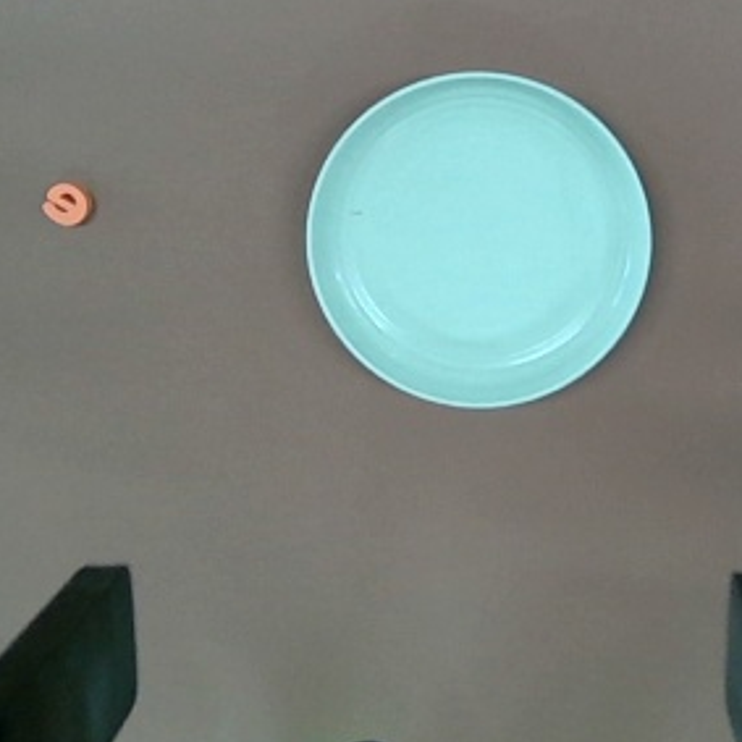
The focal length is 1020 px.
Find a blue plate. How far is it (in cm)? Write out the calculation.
Position in the image: (481, 224)
Edges: (308, 241), (648, 241)
Span in the image = 648 - 308 = 340 px
Physical span: about 19.8 cm
Depth = focal length * physical span / span in the image = 1020 * 19.8 / 340 = 59.4 cm
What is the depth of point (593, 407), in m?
0.63
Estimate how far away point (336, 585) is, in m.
0.67
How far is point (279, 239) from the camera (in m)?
0.61
